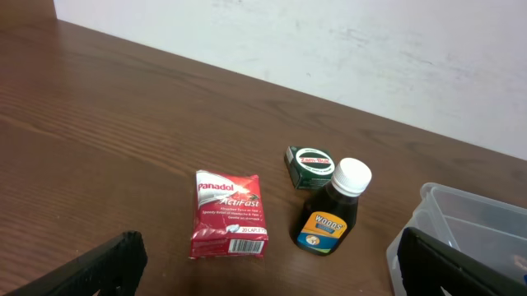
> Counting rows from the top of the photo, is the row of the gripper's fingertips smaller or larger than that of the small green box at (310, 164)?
The row number is larger for the gripper's fingertips.
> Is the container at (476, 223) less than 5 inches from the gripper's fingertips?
No
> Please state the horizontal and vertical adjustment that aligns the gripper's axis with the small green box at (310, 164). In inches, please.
Go 2.4 inches right and 4.1 inches down.
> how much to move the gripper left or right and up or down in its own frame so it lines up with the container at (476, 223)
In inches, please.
Shift 8.3 inches right and 4.4 inches down.
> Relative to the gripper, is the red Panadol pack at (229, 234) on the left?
Yes
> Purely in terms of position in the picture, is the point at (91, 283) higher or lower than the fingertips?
The point at (91, 283) is lower in the picture.
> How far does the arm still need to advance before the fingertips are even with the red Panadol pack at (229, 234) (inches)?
Looks like 4.3 inches.
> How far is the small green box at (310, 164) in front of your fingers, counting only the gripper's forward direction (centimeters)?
Something like 24.3 centimeters.
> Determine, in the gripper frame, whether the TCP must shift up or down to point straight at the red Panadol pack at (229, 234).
Go down.
